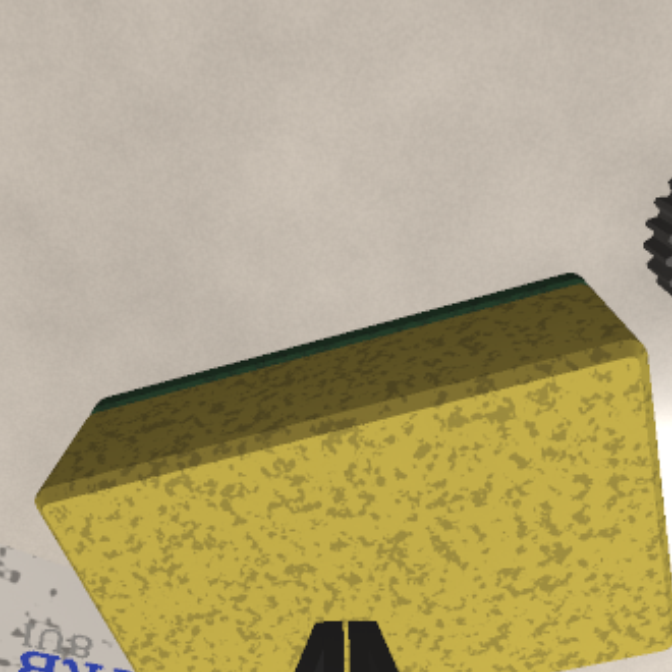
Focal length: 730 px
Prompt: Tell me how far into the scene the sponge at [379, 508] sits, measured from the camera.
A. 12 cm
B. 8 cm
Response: A

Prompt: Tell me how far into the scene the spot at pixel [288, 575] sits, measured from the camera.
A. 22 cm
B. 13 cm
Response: B

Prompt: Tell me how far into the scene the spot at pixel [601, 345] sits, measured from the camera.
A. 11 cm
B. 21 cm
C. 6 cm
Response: A

